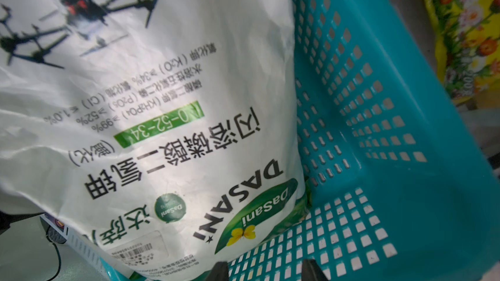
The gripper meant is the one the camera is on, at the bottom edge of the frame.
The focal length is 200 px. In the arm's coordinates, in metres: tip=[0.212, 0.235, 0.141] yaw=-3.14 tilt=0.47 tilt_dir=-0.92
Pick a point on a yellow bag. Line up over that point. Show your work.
Yellow bag: pixel (489, 23)
Going straight down, the gripper lands at: (288, 218)
Error right in the picture ≈ 0.113 m
Error up in the picture ≈ 0.122 m
Picture right, in the arm's axes = (cos(yaw), sin(yaw)) = (cos(-3.14), sin(-3.14)) = (-1.000, -0.002)
Picture up, in the arm's axes = (-sin(yaw), cos(yaw)) = (0.002, -1.000)
Move = error right × picture right + error up × picture up = 0.113 × (-1.000, -0.002) + 0.122 × (0.002, -1.000) = (-0.113, -0.122) m
New position = tip + move = (0.212, 0.235) + (-0.113, -0.122) = (0.099, 0.113) m
Distance to move = √((-0.113)² + (-0.122)²) = 0.166 m
Lined up before the move (within 0.02 m)? 0.166 ≥ 0.02, so no
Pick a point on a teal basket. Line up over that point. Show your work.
Teal basket: pixel (403, 233)
Going straight down, the gripper lands at: (288, 218)
Error right in the picture ≈ 0.072 m
Error up in the picture ≈ 0.009 m (measured parallel to the ground, though from here the point appears below the landing spot)
Picture right, in the arm's axes = (cos(yaw), sin(yaw)) = (cos(-3.14), sin(-3.14)) = (-1.000, -0.002)
Picture up, in the arm's axes = (-sin(yaw), cos(yaw)) = (0.002, -1.000)
Move = error right × picture right + error up × picture up = 0.072 × (-1.000, -0.002) + 0.009 × (0.002, -1.000) = (-0.072, -0.009) m
New position = tip + move = (0.212, 0.235) + (-0.072, -0.009) = (0.140, 0.226) m
Distance to move = √((-0.072)² + (-0.009)²) = 0.073 m
Lined up before the move (within 0.02 m)? 0.073 ≥ 0.02, so no
